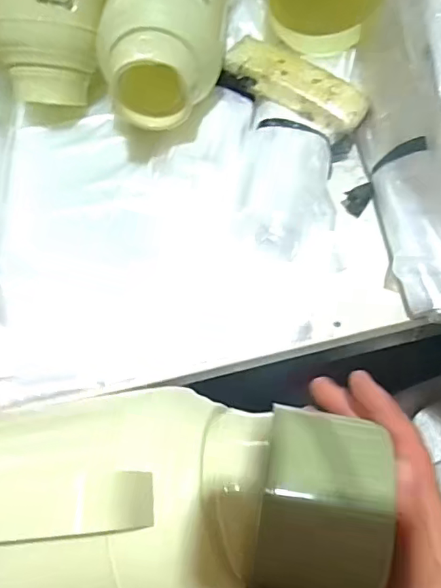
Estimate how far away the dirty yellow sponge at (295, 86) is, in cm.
60.8
